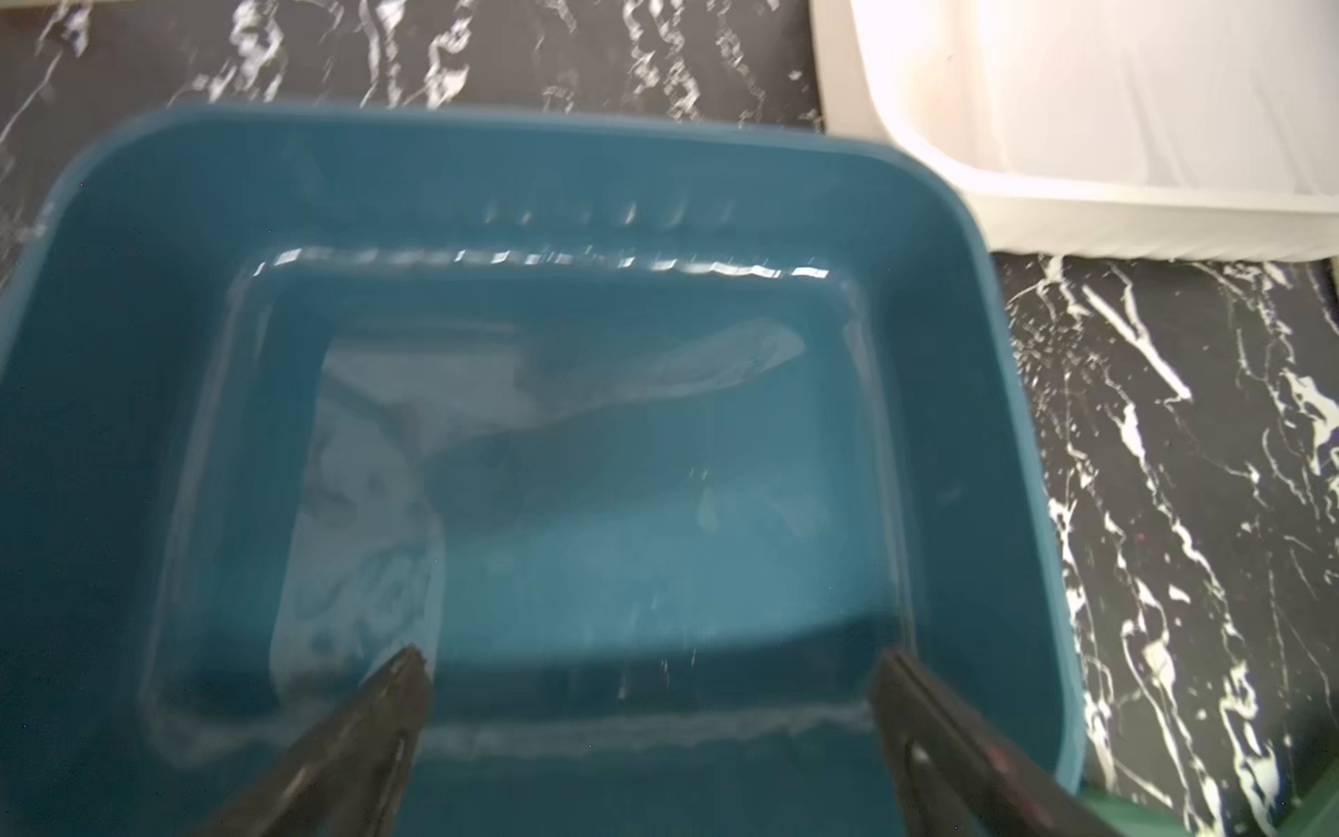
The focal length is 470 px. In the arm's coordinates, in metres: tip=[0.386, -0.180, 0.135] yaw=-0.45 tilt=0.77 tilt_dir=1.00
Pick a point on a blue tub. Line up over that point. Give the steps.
Blue tub: at (569, 402)
Going straight down, the gripper lands at: (625, 611)
Offset right in the image ≈ -0.028 m
Offset up in the image ≈ 0.086 m
Image right, in the arm's axes = (cos(yaw), sin(yaw)) = (cos(-0.45), sin(-0.45)) = (0.900, -0.435)
Image up, in the arm's axes = (-sin(yaw), cos(yaw)) = (0.435, 0.900)
Move = offset right × image right + offset up × image up = -0.028 × (0.900, -0.435) + 0.086 × (0.435, 0.900) = (0.012, 0.090) m
Target = tip + move = (0.386, -0.180) + (0.012, 0.090) = (0.398, -0.090) m
Length of the move = √(0.012² + 0.090²) = 0.091 m
Already lined up (within 0.02 m)? 0.091 ≥ 0.02, so no
